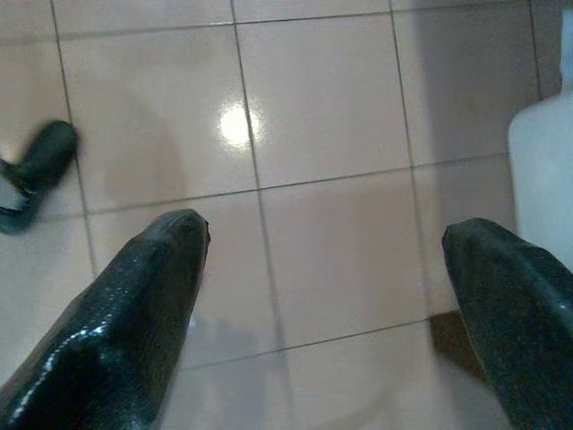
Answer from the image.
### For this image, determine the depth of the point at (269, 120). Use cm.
Estimated at 66.6 centimetres.

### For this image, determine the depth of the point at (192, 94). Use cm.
Estimated at 64.8 centimetres.

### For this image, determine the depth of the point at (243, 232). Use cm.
Estimated at 66.0 centimetres.

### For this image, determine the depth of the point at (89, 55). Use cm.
Estimated at 63.0 centimetres.

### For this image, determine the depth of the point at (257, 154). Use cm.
Estimated at 66.6 centimetres.

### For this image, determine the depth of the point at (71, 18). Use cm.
Estimated at 62.5 centimetres.

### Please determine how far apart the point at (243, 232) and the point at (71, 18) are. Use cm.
Looks like 47.7 centimetres.

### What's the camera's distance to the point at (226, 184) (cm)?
I'd estimate 65.7 centimetres.

